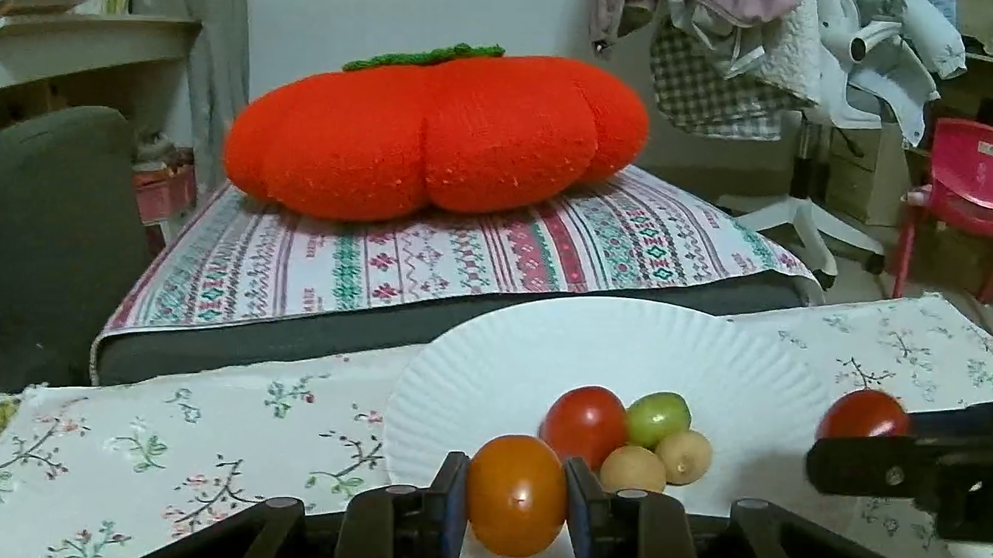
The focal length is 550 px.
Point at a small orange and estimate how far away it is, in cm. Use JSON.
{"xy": [516, 493], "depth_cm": 13.1}
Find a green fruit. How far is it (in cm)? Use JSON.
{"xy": [655, 417], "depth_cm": 25.1}
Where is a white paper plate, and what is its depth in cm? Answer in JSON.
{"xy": [492, 377], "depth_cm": 27.8}
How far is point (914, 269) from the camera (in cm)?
127.0
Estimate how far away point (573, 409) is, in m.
0.241
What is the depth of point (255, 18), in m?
1.409
